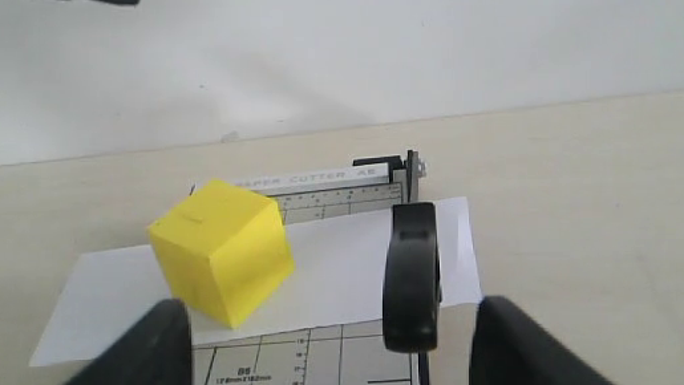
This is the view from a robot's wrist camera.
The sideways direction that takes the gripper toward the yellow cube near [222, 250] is left.
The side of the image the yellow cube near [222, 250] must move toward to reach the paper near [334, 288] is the right.
